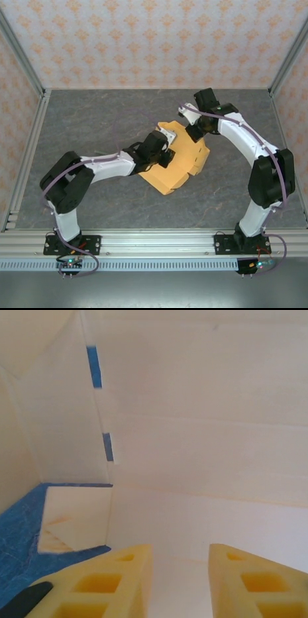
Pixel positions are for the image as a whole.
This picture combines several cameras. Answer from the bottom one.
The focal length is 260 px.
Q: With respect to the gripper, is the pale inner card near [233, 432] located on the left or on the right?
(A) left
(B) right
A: B
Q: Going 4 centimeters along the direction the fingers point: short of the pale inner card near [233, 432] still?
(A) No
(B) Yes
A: B
